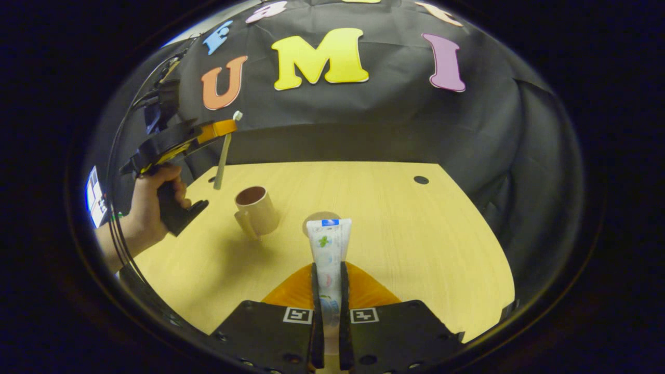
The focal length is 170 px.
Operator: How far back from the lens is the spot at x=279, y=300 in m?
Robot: 0.08 metres
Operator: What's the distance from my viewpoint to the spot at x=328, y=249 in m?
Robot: 0.14 metres
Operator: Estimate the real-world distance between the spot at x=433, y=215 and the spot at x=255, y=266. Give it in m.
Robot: 0.44 metres
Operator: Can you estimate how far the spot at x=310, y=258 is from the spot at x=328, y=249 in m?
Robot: 0.20 metres
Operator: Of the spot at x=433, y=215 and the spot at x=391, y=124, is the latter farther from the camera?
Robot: Yes
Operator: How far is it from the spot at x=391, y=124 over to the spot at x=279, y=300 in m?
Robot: 0.66 metres
